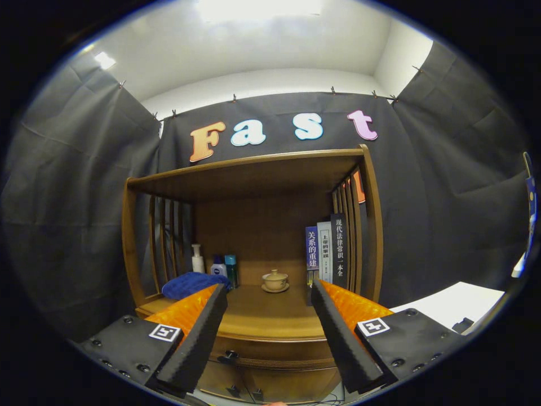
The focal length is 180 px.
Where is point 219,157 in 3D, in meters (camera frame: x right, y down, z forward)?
(-0.401, -0.414, 1.385)

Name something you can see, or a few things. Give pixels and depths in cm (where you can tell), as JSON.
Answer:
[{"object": "drawer", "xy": [267, 346], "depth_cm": 27.2}, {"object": "wooden cabinet", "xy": [257, 236], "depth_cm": 71.1}, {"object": "small lidded cup", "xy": [275, 279], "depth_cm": 55.7}, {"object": "countertop", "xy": [267, 313], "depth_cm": 41.4}, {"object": "small dark knob", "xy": [230, 356]}, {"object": "blue cloth", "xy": [190, 283], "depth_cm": 51.0}]

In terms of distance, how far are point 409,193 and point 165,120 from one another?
2290mm

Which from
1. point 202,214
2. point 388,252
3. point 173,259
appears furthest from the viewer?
point 388,252

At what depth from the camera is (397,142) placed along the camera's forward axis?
41.31 inches

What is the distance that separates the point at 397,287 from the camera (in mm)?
891

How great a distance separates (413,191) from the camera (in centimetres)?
97.5

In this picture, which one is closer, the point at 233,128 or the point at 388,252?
the point at 388,252

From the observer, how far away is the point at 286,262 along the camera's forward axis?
668 millimetres

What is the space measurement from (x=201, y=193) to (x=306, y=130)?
3.248ft

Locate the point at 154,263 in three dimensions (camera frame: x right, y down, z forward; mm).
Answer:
(-364, 212, 469)

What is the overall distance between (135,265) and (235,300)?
333mm

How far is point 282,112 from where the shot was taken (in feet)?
4.341

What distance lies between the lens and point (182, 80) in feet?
5.123

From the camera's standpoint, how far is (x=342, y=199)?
51.0cm

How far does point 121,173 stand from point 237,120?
41.95 inches

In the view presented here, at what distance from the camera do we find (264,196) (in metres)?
0.716

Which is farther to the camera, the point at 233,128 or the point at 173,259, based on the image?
the point at 233,128
